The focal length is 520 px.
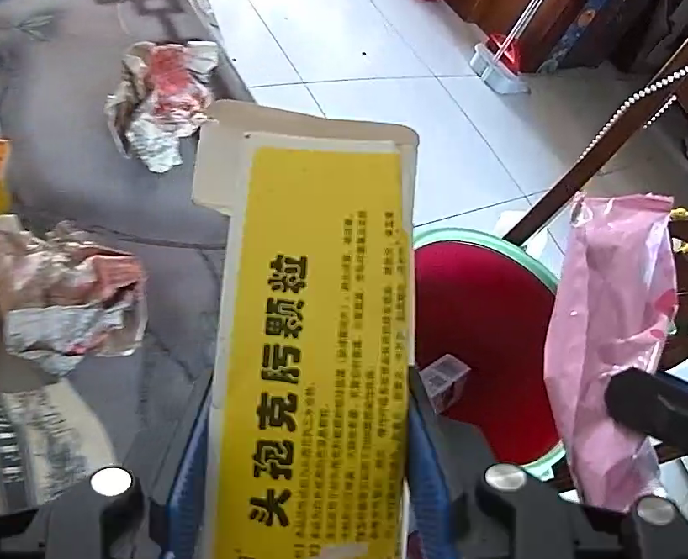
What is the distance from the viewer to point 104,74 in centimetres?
33.4

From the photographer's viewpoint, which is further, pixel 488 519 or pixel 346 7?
pixel 346 7

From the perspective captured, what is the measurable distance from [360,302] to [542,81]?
8.117ft

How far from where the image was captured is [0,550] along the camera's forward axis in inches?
2.37

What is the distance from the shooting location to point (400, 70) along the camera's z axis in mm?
1807

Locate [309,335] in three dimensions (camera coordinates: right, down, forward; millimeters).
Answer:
(-7, 11, 103)

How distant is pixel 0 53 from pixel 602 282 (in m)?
0.426

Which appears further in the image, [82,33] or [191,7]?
[191,7]

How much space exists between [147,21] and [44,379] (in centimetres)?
31.3

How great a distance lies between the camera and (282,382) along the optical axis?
0.328 ft

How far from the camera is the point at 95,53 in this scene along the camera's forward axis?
34.2 cm

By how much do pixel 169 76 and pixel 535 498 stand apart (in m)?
0.302

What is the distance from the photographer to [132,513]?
72 mm

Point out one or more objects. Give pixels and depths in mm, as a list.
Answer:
- upright yellow box (315, 379): 101 mm

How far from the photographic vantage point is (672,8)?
2.277 m

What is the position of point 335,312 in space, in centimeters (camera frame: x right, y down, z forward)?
(-0.2, 0.7, 10.6)

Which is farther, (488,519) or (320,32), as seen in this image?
(320,32)

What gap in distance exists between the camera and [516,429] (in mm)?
516
